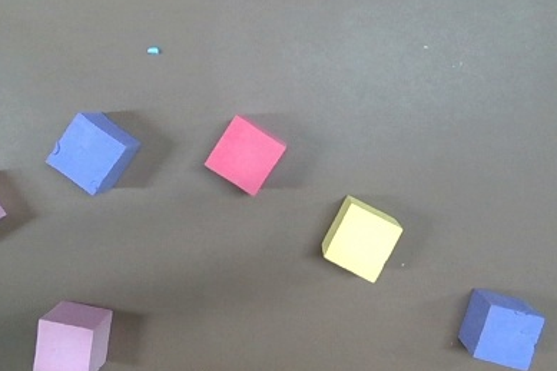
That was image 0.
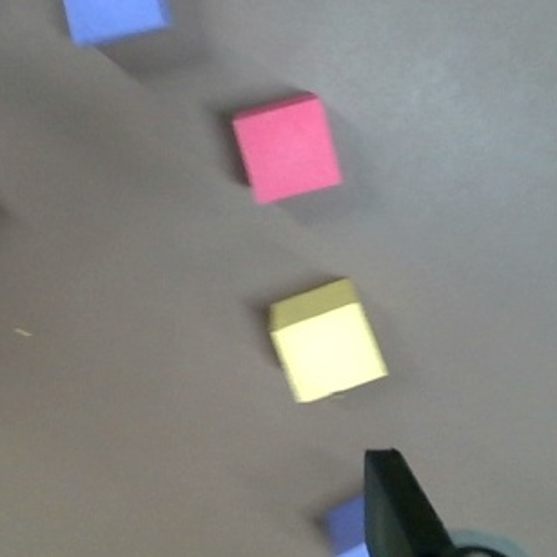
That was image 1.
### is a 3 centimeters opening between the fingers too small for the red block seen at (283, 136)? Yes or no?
yes

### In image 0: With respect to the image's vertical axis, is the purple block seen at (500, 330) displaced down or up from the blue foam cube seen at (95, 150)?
down

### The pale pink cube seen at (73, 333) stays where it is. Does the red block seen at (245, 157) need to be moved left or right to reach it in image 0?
left

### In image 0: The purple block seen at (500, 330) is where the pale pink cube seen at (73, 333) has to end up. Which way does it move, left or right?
right

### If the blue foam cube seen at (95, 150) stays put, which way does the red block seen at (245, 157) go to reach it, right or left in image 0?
left

